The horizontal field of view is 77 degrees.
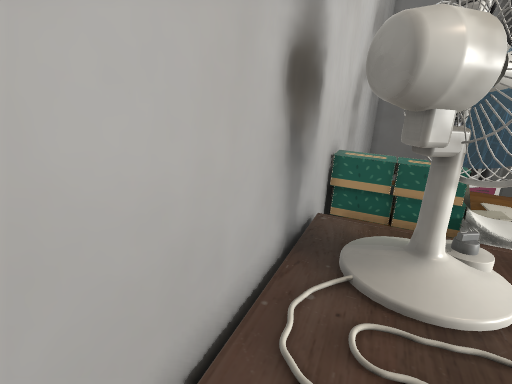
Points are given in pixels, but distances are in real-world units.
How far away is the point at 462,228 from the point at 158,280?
0.802m

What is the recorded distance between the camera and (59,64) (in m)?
0.117

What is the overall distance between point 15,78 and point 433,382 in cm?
33.6

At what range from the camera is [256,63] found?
279mm

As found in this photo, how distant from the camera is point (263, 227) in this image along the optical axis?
376mm

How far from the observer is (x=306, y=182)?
56.2 centimetres

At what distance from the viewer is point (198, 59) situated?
0.197m

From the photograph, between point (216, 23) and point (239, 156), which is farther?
point (239, 156)

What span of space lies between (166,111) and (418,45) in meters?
0.242

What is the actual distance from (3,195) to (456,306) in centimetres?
39.3

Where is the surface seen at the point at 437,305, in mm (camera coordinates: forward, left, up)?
(338, -192, -120)

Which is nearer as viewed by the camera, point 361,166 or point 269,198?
point 269,198

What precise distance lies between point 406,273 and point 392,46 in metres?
0.252

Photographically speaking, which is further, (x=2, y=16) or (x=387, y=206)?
(x=387, y=206)

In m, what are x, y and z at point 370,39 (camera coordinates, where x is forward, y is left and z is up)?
(1.228, -0.440, 0.586)

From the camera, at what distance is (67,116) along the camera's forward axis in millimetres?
123

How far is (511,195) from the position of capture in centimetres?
270.8

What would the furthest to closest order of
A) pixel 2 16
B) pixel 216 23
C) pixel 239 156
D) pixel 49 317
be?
pixel 239 156 → pixel 216 23 → pixel 49 317 → pixel 2 16

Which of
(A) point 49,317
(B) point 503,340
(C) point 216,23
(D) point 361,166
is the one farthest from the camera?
(D) point 361,166

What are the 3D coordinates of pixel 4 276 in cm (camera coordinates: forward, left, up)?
(11.1, 8.8, -2.9)

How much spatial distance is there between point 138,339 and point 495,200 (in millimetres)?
1228

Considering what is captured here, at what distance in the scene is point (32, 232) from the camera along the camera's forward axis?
0.118 metres

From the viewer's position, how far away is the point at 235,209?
29.0 centimetres
